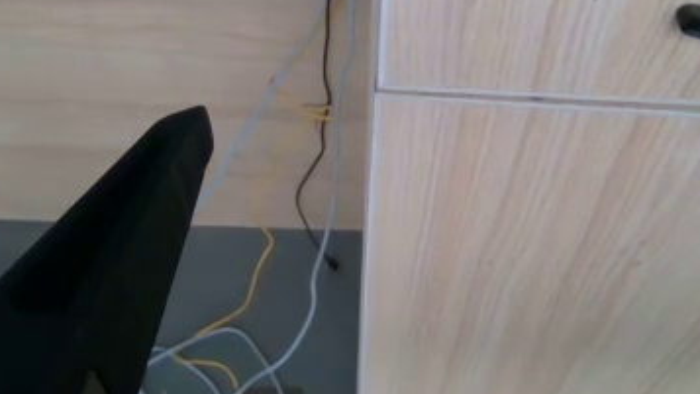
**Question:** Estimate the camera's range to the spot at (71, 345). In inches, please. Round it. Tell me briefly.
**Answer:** The spot at (71, 345) is at a depth of 3 inches.

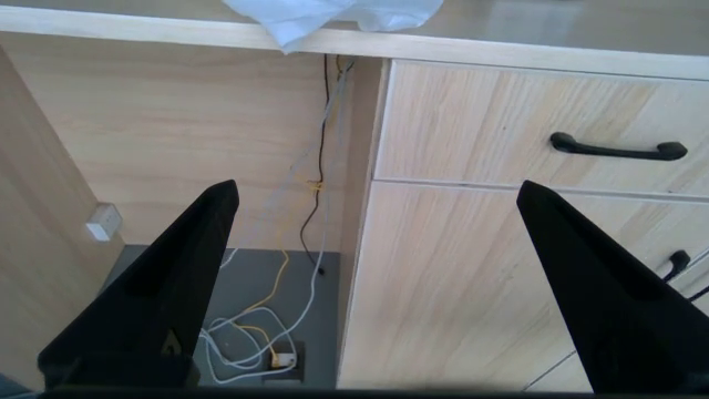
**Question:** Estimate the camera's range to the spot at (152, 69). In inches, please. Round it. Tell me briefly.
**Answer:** The spot at (152, 69) is at a depth of 32 inches.

